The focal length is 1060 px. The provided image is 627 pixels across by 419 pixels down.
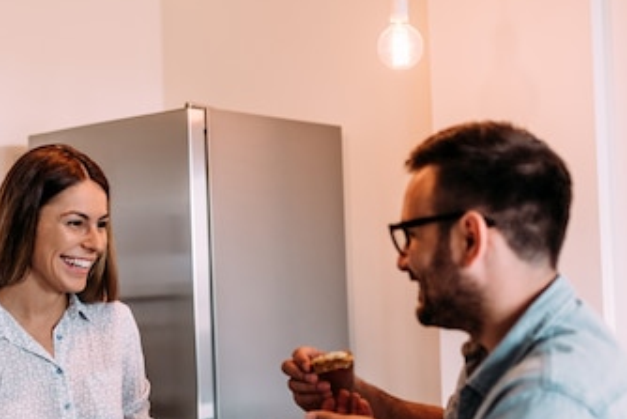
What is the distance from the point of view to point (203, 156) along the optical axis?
276 centimetres

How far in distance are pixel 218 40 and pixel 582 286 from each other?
1.54m

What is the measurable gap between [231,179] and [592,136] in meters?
0.91

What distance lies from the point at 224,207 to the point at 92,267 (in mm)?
885

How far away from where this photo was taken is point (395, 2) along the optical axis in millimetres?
2563

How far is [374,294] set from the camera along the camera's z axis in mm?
3147

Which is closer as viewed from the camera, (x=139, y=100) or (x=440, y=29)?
(x=440, y=29)

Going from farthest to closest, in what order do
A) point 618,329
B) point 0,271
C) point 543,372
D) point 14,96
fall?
point 14,96
point 618,329
point 0,271
point 543,372

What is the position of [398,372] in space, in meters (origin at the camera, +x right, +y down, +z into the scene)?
(0.24, 0.47, 3.07)

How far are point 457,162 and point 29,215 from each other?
0.87 metres

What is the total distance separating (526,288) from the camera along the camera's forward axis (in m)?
1.23

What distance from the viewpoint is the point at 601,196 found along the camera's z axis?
8.51 feet

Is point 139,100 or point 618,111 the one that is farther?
point 139,100

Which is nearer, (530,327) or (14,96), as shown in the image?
(530,327)

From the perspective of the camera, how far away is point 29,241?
1.81m

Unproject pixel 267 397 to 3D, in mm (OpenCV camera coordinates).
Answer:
(-125, 512, 2882)

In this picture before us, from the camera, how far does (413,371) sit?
3.02 meters

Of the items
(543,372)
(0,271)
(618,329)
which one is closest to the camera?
(543,372)

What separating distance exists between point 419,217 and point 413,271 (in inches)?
2.7

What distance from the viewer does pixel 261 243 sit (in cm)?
289

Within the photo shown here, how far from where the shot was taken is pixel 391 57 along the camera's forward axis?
256 cm

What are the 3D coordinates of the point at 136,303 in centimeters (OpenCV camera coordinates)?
(-48, 26, 286)

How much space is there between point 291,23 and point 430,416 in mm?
1952
